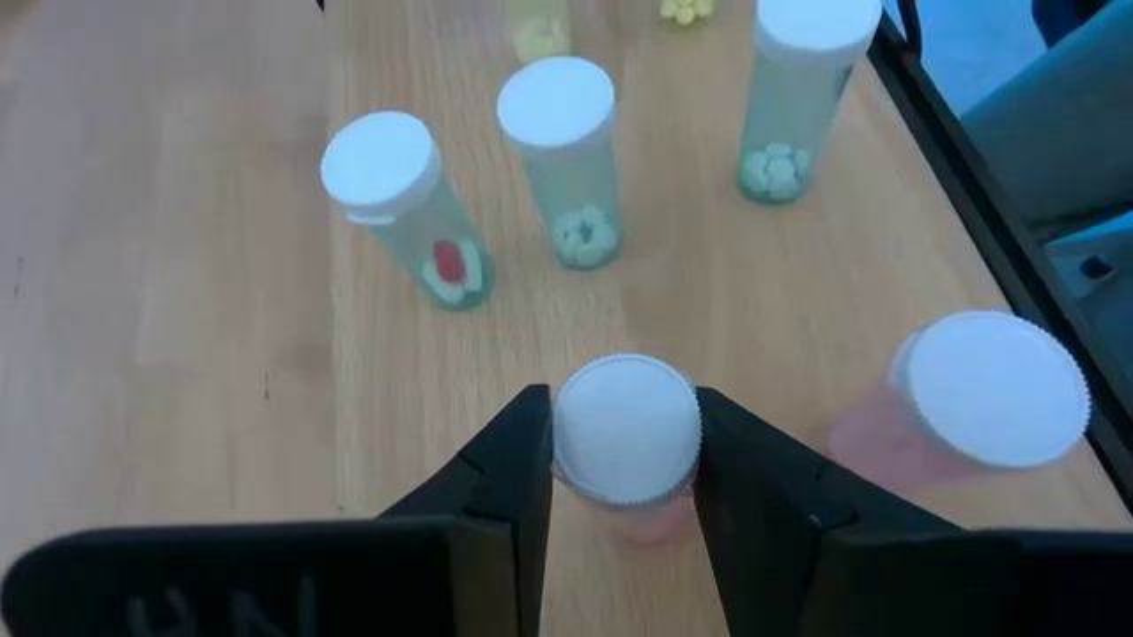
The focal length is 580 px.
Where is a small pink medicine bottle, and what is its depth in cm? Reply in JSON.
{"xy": [974, 409], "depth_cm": 8.9}
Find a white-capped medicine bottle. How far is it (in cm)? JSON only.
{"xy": [386, 186], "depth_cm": 12.4}
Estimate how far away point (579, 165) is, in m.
0.131
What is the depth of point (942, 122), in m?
0.234
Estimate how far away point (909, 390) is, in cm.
9.3
